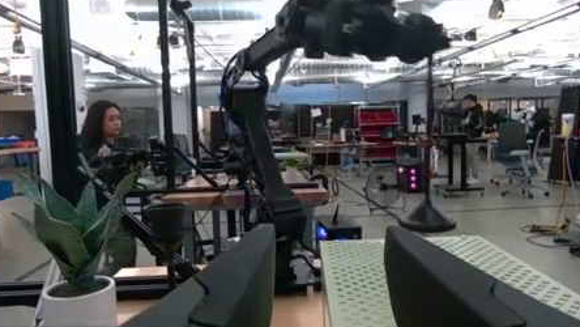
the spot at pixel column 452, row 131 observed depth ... 550 centimetres.
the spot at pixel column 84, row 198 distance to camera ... 62 centimetres.
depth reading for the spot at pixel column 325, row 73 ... 538 centimetres.
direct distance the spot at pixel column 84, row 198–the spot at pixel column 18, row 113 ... 523 centimetres.
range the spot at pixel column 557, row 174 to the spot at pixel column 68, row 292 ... 553 centimetres.
